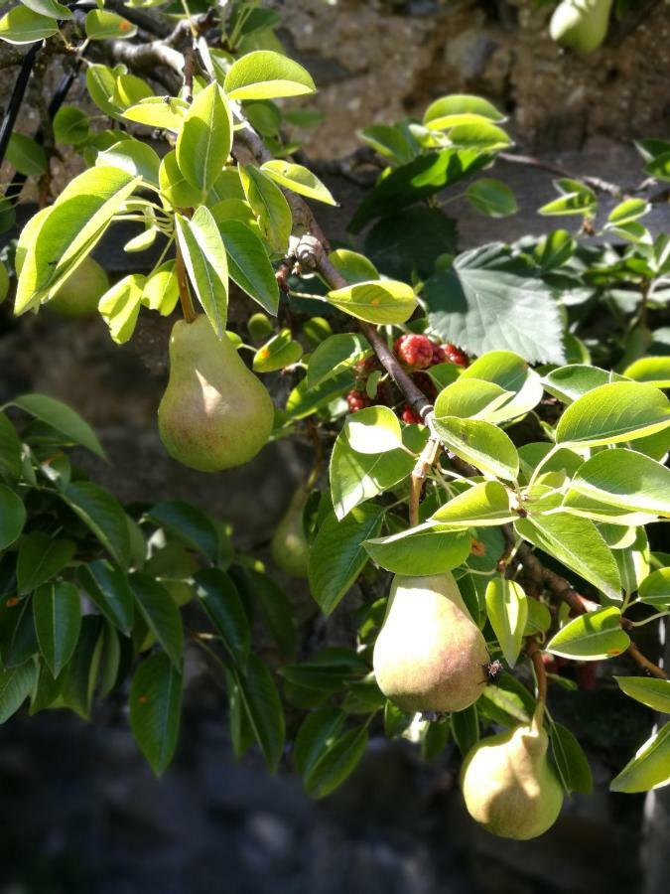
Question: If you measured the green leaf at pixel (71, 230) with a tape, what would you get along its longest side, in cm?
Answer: 8.6 centimeters end to end.

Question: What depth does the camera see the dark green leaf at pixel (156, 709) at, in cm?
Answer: Close to 90.0 centimeters.

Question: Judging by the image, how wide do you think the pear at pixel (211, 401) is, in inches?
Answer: 2.3 inches

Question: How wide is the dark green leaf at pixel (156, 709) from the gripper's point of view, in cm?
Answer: The dark green leaf at pixel (156, 709): about 3.2 centimeters.

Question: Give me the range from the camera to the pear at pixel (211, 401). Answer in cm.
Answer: 74.9 centimeters or so.

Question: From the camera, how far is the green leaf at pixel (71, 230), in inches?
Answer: About 27.4 inches.

